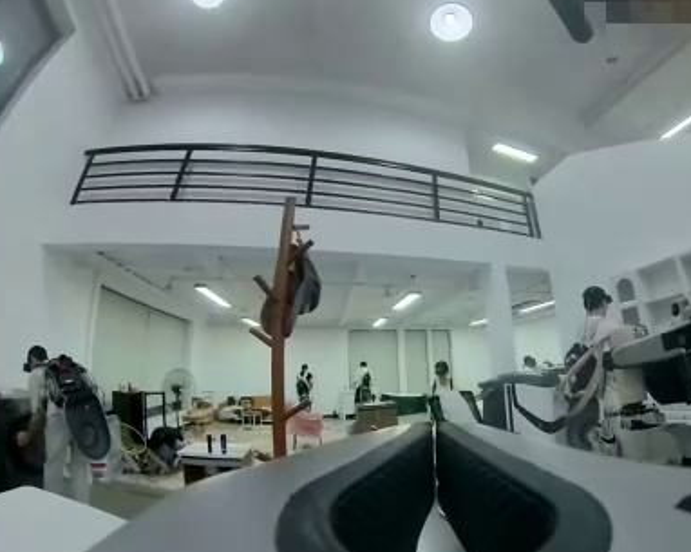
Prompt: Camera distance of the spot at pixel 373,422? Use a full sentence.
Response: Seen from the camera, the spot at pixel 373,422 lies at a depth of 15.6 feet.

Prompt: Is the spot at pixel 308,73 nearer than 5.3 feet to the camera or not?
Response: no

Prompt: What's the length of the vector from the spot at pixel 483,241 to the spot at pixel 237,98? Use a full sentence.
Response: Between the spot at pixel 483,241 and the spot at pixel 237,98, the distance is 12.4 feet.

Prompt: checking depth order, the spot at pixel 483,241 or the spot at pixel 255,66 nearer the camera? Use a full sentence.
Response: Of the two, the spot at pixel 483,241 and the spot at pixel 255,66, the one nearest the camera is the spot at pixel 483,241.

